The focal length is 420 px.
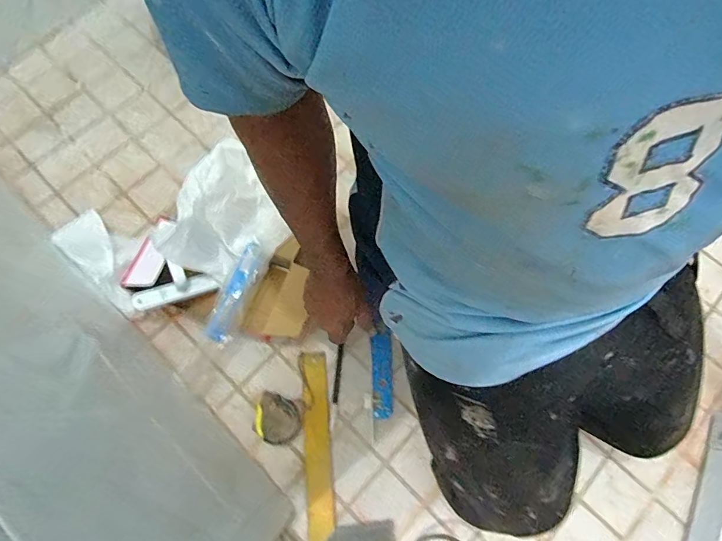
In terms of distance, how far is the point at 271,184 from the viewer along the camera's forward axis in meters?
0.49

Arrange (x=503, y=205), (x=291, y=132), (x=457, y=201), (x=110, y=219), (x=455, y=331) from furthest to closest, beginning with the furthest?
(x=110, y=219)
(x=291, y=132)
(x=455, y=331)
(x=457, y=201)
(x=503, y=205)

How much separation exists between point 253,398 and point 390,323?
0.35 meters

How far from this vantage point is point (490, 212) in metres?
0.24

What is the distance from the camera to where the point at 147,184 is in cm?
82.0

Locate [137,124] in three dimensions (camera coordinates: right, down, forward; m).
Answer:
(-0.436, -0.288, 0.860)

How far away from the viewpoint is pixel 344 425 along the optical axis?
2.176ft

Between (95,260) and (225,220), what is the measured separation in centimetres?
23.2

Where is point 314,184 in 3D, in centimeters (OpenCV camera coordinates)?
(-5.4, -10.4, 50.9)

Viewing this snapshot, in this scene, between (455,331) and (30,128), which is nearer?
(455,331)

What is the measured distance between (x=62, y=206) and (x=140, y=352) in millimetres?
333

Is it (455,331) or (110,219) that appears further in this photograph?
(110,219)

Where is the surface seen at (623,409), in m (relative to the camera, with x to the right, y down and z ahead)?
(0.310, 0.164, 0.469)

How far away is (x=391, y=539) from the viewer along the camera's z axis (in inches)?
23.95

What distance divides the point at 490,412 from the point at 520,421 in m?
0.04

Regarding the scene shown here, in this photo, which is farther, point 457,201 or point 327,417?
point 327,417

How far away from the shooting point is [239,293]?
663 millimetres

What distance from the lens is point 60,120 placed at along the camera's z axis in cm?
86.2

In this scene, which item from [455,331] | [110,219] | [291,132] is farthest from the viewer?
[110,219]

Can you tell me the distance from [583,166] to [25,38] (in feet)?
3.78

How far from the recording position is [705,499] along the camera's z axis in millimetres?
581

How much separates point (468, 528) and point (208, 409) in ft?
1.44

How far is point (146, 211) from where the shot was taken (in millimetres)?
798
